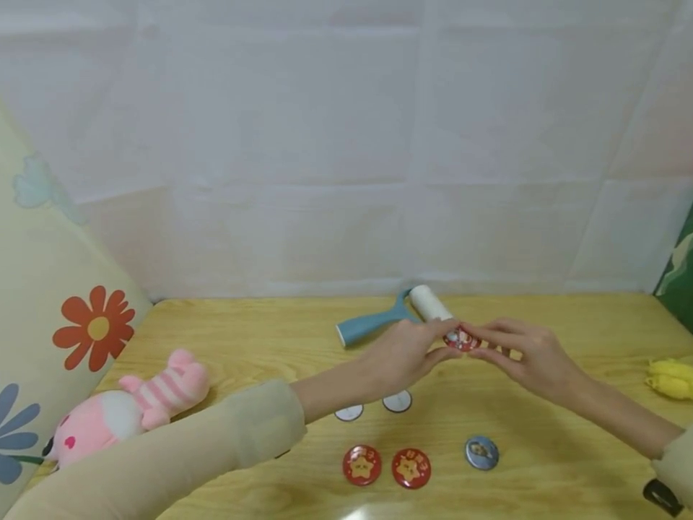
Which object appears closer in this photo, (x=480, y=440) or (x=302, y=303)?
(x=480, y=440)

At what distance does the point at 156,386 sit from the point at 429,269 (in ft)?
1.558

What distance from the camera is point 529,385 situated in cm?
37.4

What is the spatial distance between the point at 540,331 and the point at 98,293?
64.4 centimetres

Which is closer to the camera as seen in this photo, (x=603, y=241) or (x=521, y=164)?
(x=521, y=164)

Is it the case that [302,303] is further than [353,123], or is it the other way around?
[302,303]

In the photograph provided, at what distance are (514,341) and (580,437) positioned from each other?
0.224 metres

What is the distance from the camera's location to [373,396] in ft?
1.144

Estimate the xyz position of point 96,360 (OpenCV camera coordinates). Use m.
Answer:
(-0.396, 0.176, 0.588)

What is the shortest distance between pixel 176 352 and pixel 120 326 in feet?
0.511

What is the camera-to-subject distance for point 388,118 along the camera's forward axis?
498 mm

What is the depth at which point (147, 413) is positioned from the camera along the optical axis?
0.472 m

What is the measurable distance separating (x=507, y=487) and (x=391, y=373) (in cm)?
24.7

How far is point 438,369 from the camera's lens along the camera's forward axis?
1.833 feet

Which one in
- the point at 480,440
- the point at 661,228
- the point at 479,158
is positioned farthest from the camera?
the point at 661,228

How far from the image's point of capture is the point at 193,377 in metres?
0.509

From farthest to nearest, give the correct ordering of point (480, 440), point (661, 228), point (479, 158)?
point (661, 228), point (479, 158), point (480, 440)

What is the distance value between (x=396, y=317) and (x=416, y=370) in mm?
247

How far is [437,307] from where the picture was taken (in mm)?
634

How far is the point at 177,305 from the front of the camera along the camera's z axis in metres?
0.716

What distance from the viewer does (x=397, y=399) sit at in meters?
0.519

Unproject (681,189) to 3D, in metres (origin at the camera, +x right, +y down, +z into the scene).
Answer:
(0.572, -0.132, 0.560)

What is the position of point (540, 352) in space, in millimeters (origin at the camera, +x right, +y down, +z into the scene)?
(211, 111, 369)
